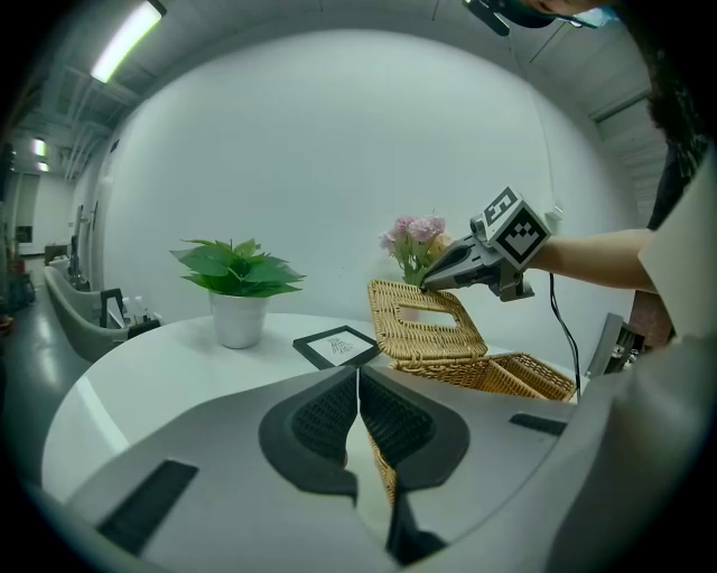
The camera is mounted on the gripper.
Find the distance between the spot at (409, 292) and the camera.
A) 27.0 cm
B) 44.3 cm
A) 27.0 cm
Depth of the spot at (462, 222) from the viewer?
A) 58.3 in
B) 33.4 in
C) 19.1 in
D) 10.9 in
C) 19.1 in
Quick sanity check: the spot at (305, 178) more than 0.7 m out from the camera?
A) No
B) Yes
A) No
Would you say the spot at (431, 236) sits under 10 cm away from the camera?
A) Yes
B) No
B) No
